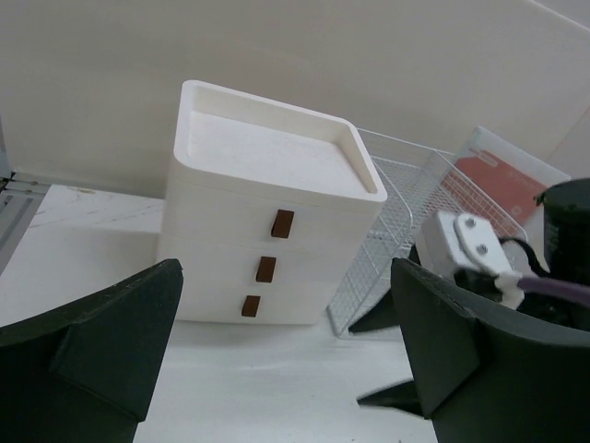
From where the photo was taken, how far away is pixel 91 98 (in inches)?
24.07

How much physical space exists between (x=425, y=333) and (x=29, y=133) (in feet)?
2.48

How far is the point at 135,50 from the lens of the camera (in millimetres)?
579

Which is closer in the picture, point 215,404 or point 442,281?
point 442,281

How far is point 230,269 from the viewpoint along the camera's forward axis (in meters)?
0.47

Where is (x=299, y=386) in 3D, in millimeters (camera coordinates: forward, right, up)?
(500, 2, -222)

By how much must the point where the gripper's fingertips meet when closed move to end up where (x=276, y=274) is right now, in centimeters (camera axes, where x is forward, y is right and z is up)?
(34.0, -2.3, -4.8)

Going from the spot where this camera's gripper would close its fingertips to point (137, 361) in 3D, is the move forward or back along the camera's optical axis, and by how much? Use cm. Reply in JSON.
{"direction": "back", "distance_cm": 4.1}

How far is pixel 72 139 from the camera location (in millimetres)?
648

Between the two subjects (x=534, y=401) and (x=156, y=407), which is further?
(x=156, y=407)

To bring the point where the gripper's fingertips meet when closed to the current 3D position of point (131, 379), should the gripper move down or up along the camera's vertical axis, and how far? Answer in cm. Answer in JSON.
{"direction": "down", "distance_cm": 2.9}

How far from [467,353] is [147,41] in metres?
0.66

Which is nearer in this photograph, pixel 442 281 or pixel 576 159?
pixel 442 281

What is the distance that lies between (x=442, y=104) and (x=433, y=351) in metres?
0.76

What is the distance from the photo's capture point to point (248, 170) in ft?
1.39

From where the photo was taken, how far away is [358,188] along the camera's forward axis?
1.585 feet

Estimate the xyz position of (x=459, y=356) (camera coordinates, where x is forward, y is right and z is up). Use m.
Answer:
(0.085, 0.038, -0.031)

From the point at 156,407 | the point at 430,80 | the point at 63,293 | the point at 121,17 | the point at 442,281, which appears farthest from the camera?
the point at 430,80

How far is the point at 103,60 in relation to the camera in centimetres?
57.9

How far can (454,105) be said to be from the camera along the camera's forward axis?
75.6 cm

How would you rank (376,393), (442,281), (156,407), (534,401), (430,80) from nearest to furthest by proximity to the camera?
(534,401) → (442,281) → (376,393) → (156,407) → (430,80)

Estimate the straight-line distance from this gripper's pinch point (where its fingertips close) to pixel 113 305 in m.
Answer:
0.07

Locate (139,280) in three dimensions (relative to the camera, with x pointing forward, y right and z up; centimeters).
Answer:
(11.6, -5.1, -1.7)

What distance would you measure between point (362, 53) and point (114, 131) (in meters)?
0.47

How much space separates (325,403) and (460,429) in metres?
0.45

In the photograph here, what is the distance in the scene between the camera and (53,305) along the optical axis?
474 mm

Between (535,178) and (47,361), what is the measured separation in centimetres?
74.0
